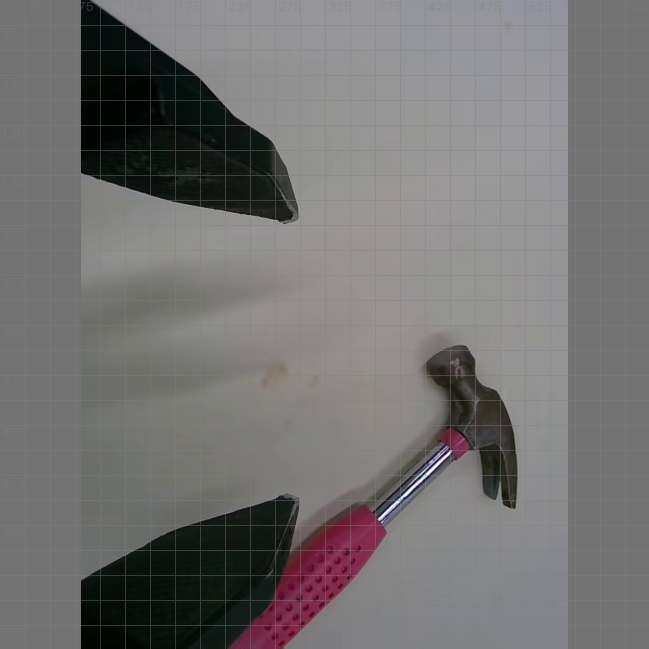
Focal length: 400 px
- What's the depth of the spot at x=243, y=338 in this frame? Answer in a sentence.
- The distance between the camera and the spot at x=243, y=338 comes out to 159mm.
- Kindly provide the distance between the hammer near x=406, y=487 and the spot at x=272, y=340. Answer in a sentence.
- The segment joining the hammer near x=406, y=487 and the spot at x=272, y=340 has a length of 84mm.
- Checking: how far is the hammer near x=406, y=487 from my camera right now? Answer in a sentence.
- The hammer near x=406, y=487 is at a depth of 168mm.
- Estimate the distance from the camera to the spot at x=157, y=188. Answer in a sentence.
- From where the picture was taken, the spot at x=157, y=188 is about 77mm away.
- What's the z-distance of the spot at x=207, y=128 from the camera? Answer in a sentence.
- From where the picture was taken, the spot at x=207, y=128 is about 60mm away.
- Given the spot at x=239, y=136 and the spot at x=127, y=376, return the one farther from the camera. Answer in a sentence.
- In this photo, of the spot at x=239, y=136 and the spot at x=127, y=376, the more distant one is the spot at x=127, y=376.
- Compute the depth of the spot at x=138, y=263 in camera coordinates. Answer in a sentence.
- The camera is separated from the spot at x=138, y=263 by 147mm.
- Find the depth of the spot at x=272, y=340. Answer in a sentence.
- The spot at x=272, y=340 appears at a camera distance of 163mm.
